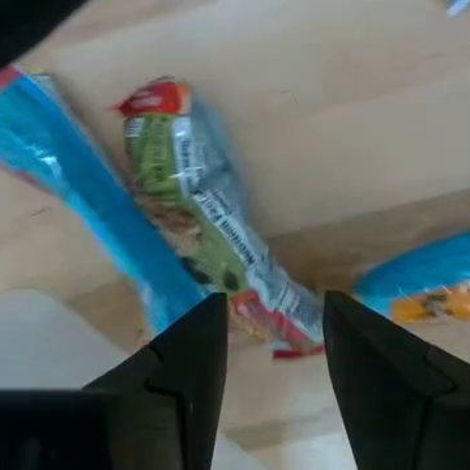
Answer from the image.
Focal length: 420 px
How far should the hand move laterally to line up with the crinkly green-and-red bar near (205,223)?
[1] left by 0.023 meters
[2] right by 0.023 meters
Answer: 1
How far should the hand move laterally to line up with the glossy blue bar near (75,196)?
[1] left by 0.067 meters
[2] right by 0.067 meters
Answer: 1
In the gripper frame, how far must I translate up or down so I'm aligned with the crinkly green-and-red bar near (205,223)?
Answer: Up by 0.009 meters.
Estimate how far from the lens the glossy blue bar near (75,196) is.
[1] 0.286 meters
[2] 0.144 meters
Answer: 2
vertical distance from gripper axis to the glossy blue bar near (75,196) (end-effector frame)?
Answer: Up by 0.020 meters.
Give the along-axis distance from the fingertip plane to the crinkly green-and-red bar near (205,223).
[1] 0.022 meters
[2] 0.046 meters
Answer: 2
